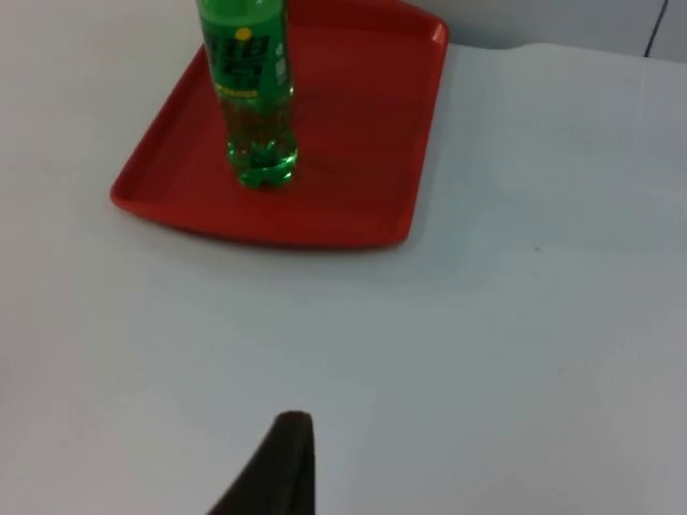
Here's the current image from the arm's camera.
Not the pixel distance, the real one: how far is the point at <175, 40> from the point at <578, 87>?
(A) 76.7 centimetres
(B) 43.5 centimetres
B
which one is more distant the point at <280, 98> or the point at <175, 40>
(A) the point at <280, 98>
(B) the point at <175, 40>
B
What's the 3D distance the point at <437, 397> to the point at <570, 379>?
(A) 9.1 centimetres
(B) 16.7 centimetres
A
How far back from the point at <189, 271> is the point at <578, 87> along the optical axis?
(A) 14.9 centimetres
(B) 25.1 centimetres
(C) 5.2 centimetres
(D) 8.8 centimetres
A
Please tell me the depth of the point at <437, 397> as seen from the camera.
(A) 43.7 centimetres
(B) 20.9 centimetres
(C) 10.0 centimetres
A
From the camera, how far is the point at <570, 379>?
(A) 92.7 centimetres
(B) 44.4 centimetres
B
